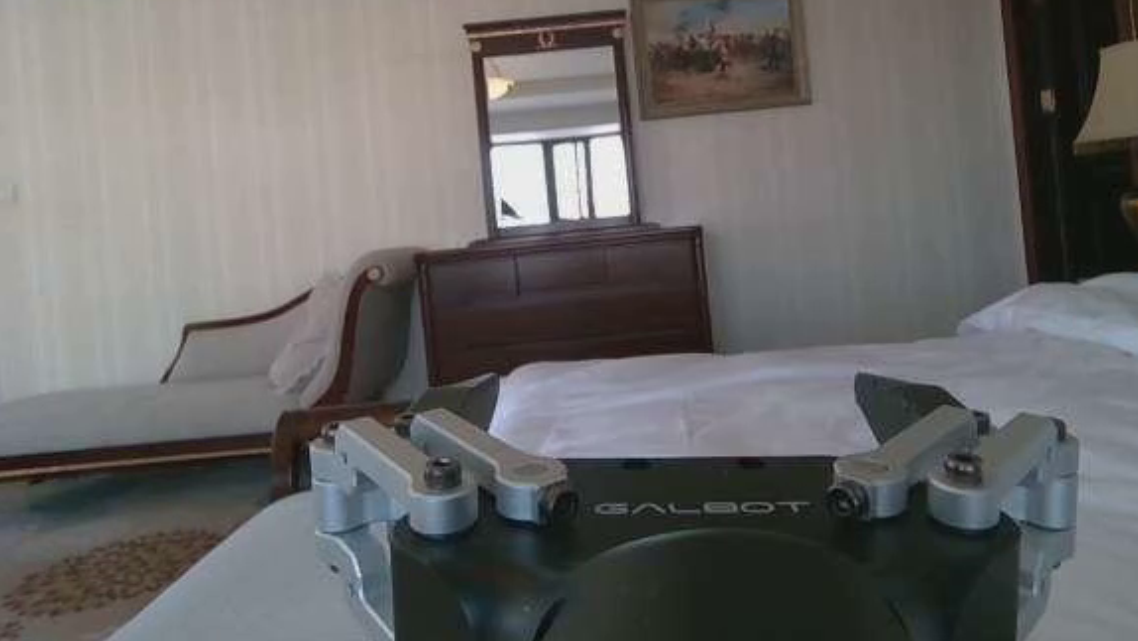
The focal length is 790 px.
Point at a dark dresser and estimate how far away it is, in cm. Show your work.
Position in the image: (595, 294)
Opposite edges: (423, 318), (705, 282)
Apparent span = √((705 − 423)² + (318 − 282)²) = 284 px
Physical span ≈ 114.0 cm
Depth = focal length × physical span ÷ apparent span = 790 × 114.0 ÷ 284 = 317.1 cm
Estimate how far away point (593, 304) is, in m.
3.155
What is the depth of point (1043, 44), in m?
3.534
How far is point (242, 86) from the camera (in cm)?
360.8
